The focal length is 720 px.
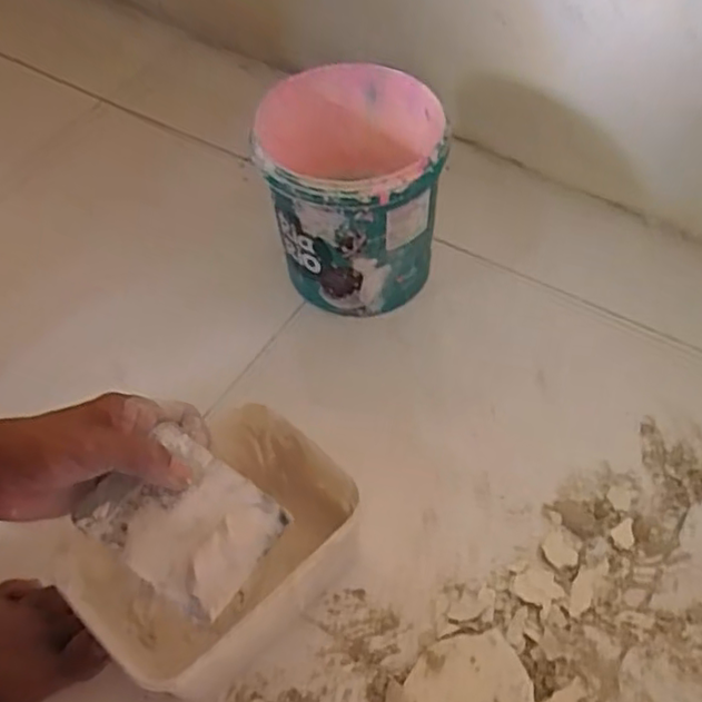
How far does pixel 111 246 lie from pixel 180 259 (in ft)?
0.352

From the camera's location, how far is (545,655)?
49.4cm

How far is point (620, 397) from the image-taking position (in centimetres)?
64.7

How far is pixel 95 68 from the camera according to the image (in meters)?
1.051

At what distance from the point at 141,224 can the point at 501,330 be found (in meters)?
0.482

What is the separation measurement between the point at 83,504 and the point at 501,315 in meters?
0.462

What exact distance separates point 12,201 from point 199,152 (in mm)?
295

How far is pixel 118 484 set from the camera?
0.430 meters

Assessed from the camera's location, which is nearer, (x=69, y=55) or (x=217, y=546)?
(x=217, y=546)

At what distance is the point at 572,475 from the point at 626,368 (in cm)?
13.5

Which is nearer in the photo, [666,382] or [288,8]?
[666,382]

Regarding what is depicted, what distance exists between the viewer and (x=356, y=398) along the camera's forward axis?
0.728 metres

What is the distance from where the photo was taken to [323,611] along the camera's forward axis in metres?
0.538

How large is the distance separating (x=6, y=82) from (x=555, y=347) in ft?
2.827

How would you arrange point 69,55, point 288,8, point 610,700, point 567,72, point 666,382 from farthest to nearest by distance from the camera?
1. point 69,55
2. point 288,8
3. point 567,72
4. point 666,382
5. point 610,700

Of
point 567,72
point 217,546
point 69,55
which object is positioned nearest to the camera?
point 217,546

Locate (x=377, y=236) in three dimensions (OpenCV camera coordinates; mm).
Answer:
(25, -97, 647)

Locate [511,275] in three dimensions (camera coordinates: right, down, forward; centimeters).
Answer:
(16.9, -7.7, 76.0)

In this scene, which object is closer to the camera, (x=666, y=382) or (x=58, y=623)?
(x=58, y=623)

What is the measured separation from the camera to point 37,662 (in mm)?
513

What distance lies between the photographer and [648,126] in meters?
0.745

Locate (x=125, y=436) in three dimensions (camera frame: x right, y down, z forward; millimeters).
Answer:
(-129, 51, 421)

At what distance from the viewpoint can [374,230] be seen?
64.1 cm
